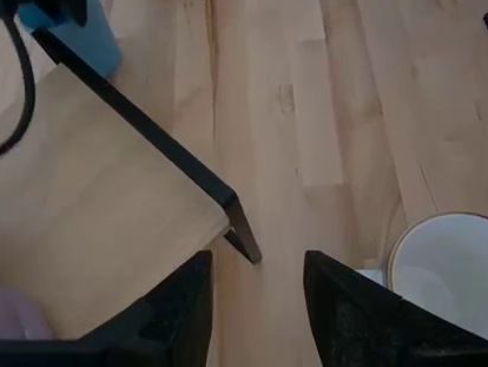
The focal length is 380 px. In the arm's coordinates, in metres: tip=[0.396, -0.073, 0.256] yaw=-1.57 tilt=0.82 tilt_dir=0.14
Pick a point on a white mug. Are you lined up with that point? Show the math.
White mug: at (465, 268)
Where the gripper would land if it went straight down: (286, 353)
Error right in the image ≈ 0.123 m
Error up in the image ≈ 0.041 m
Image right, in the arm's axes = (cos(yaw), sin(yaw)) = (cos(-1.57), sin(-1.57)) = (0.001, -1.000)
Image up, in the arm's axes = (-sin(yaw), cos(yaw)) = (1.000, 0.001)
Move = error right × image right + error up × image up = 0.123 × (0.001, -1.000) + 0.041 × (1.000, 0.001) = (0.041, -0.123) m
New position = tip + move = (0.396, -0.073) + (0.041, -0.123) = (0.437, -0.196) m
Distance to move = √(0.041² + (-0.123)²) = 0.130 m
Lined up (within 0.02 m)? 0.130 ≥ 0.02, so no
